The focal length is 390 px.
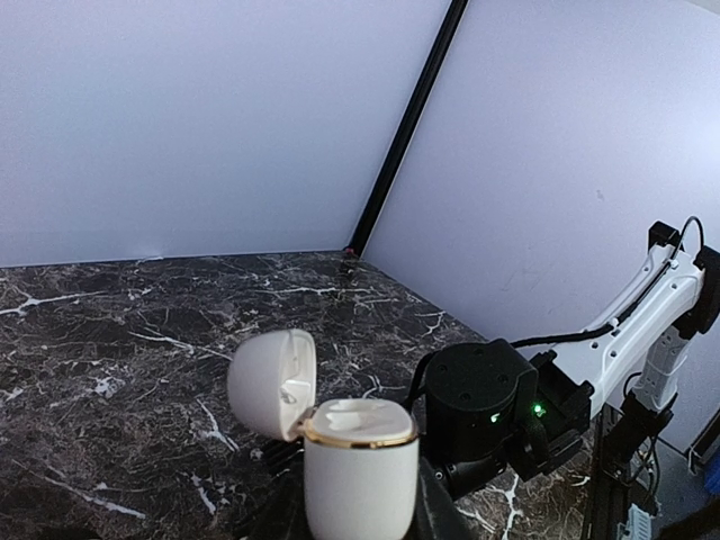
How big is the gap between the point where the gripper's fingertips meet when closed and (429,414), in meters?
0.145

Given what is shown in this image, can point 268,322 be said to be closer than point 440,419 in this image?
No

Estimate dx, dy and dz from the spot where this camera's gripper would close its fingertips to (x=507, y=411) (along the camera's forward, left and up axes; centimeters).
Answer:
(11.4, -9.1, -2.9)

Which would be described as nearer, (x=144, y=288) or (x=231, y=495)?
(x=231, y=495)

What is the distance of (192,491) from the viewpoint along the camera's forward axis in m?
0.255

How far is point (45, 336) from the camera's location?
316mm

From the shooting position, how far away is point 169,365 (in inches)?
14.80

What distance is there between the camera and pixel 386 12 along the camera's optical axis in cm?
69.8

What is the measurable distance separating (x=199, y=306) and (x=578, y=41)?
94.6 centimetres

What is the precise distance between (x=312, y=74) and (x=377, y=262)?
0.534 m

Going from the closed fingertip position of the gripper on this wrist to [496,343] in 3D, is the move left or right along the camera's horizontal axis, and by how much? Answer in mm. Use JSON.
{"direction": "right", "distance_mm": 93}

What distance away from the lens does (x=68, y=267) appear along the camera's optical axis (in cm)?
43.8

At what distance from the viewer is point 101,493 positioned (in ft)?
0.701

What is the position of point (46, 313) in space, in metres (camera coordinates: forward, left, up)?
(0.345, 0.347, -0.047)

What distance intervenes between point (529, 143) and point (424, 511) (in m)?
0.878

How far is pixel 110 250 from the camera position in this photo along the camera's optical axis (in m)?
0.524

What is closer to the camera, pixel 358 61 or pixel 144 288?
pixel 144 288

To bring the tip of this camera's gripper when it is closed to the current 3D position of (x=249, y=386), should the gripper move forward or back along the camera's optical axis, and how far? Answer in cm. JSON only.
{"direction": "back", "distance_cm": 2.0}

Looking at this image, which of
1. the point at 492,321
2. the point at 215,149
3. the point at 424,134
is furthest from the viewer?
the point at 424,134

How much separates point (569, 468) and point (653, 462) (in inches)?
8.57

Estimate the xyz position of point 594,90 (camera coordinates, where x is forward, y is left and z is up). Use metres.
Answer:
(0.669, -0.538, 0.399)

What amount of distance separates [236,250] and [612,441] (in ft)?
2.574

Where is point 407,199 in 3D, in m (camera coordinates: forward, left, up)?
(0.975, -0.147, 0.185)

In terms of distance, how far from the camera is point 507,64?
78.1 centimetres

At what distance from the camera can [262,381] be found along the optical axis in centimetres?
7.2

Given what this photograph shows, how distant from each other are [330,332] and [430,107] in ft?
2.155

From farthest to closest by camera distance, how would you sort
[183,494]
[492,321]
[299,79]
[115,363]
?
[492,321]
[299,79]
[115,363]
[183,494]
